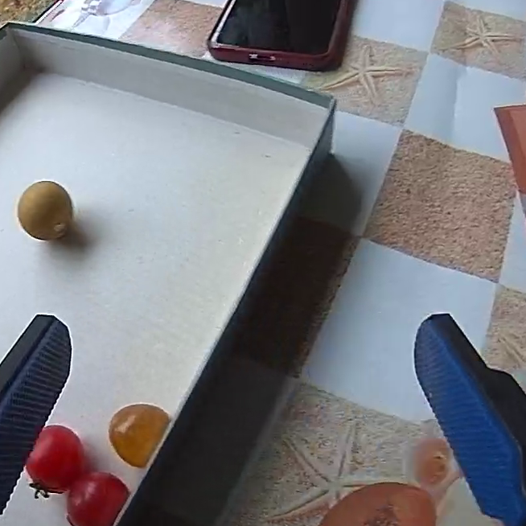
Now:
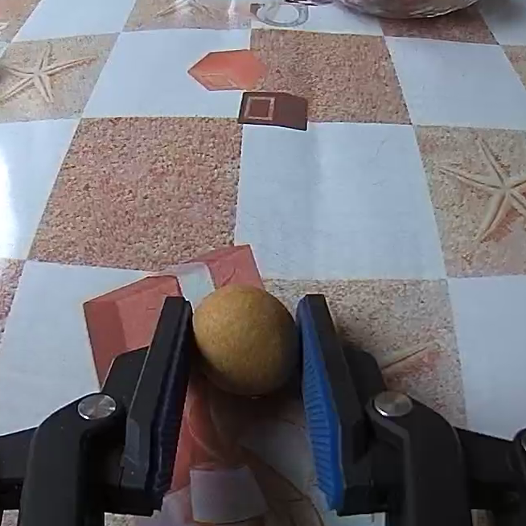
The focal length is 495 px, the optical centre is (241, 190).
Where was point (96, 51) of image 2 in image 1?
out of view
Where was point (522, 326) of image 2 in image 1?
out of view
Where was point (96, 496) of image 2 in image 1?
on the gripper
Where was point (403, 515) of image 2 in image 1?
on the gripper
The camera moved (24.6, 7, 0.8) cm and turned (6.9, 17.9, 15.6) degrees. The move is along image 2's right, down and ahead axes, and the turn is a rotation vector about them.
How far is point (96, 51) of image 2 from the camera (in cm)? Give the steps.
Same point in image 1: out of view, so can't triangulate
Depth ≈ 22.0 cm
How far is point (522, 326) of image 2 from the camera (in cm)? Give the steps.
Same point in image 1: out of view, so can't triangulate
Depth ≈ 12.3 cm
